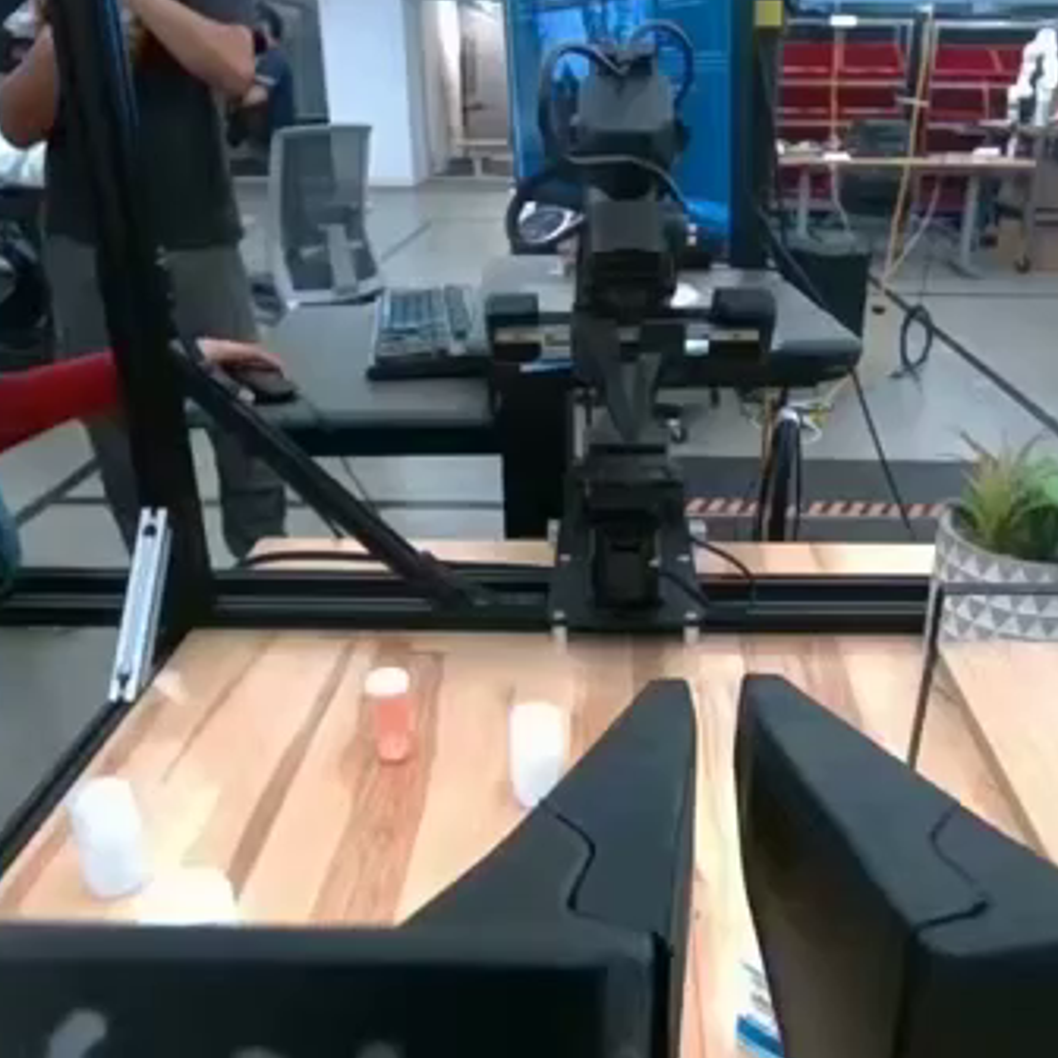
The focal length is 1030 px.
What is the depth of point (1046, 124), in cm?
446.0
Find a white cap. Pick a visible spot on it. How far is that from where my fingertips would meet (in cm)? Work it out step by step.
Where the fingertips would meet: at (720, 724), depth ~ 10.9 cm
White cap: at (108, 826), depth ~ 56.7 cm
Forward = object depth - fingertip depth = 56.7 - 10.9 = 45.8 cm
Right of the fingertips ~ -29.6 cm
Down from the fingertips ~ 13.6 cm
Total distance = sqrt(forward**2 + right**2 + down**2) = sqrt(45.8**2 + (-29.6)**2 + 13.6**2) = 56.2 cm
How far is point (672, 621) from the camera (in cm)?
83.2
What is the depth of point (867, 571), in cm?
95.9
